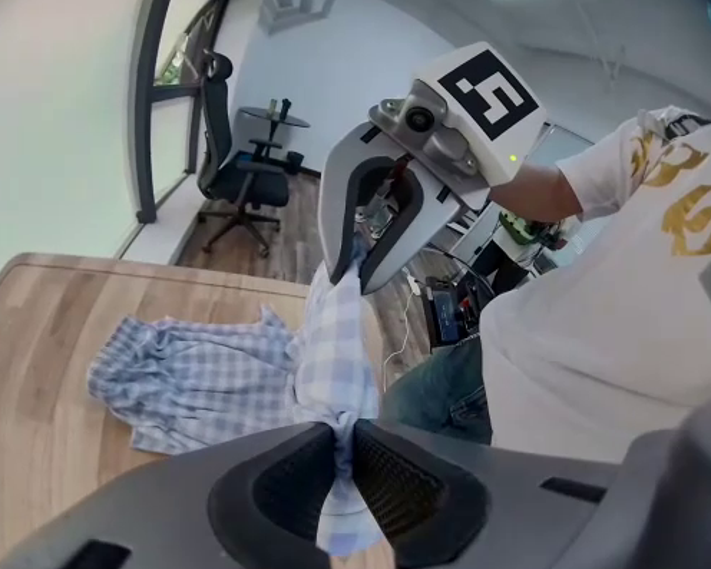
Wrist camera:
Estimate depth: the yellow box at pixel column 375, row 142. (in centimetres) not in this picture
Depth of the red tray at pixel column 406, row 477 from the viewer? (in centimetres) red tray not visible
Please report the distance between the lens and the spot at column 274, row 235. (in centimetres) 171.0 cm
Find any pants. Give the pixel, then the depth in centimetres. column 188, row 374, 20.3 cm
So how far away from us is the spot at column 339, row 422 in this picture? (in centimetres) 9.3 cm
